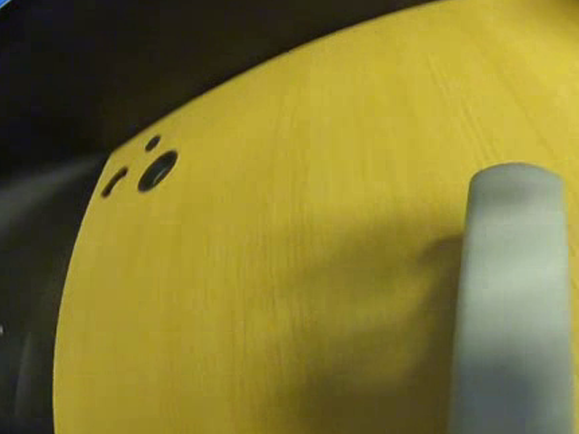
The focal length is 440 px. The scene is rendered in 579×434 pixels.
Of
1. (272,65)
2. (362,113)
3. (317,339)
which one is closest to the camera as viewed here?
(317,339)

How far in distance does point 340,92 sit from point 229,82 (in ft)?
0.485

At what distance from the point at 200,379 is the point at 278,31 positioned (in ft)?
0.984

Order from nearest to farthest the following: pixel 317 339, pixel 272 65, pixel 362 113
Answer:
pixel 317 339 → pixel 362 113 → pixel 272 65

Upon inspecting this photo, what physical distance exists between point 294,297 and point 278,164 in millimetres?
103

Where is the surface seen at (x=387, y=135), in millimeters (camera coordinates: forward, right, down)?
(240, 52, -53)

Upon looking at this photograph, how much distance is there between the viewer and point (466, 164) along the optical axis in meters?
0.201

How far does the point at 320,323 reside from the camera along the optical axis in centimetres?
19.6

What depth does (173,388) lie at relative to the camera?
0.230 metres

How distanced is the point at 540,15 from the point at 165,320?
34.3cm

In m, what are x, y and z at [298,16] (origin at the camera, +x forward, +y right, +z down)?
(0.333, -0.015, -0.188)

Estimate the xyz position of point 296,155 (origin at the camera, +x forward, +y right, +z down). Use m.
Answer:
(0.270, 0.002, -0.043)

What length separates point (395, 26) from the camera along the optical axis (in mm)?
318

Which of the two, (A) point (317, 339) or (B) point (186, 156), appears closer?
(A) point (317, 339)

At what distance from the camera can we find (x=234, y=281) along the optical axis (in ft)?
0.787

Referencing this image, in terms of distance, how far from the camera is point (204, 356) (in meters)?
0.226

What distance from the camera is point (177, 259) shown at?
279 millimetres

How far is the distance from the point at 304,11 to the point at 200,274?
0.241 metres

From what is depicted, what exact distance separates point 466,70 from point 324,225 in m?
0.141

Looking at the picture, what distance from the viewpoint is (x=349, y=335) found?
0.603 feet

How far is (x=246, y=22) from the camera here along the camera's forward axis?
334 millimetres

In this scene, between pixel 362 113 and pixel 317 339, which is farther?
pixel 362 113
